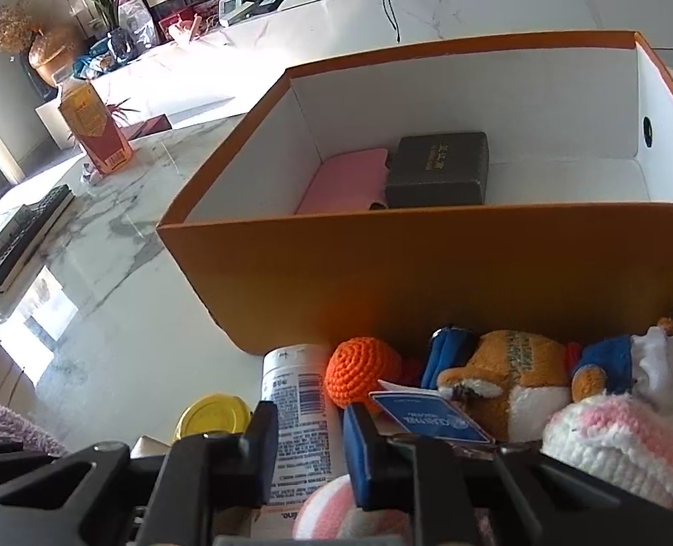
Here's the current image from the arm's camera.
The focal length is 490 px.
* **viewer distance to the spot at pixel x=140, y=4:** 196 cm
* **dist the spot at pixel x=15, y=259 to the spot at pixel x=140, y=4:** 192 cm
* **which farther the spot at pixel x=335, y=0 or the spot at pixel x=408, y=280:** The spot at pixel x=335, y=0
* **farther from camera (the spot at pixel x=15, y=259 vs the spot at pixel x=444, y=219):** The spot at pixel x=15, y=259
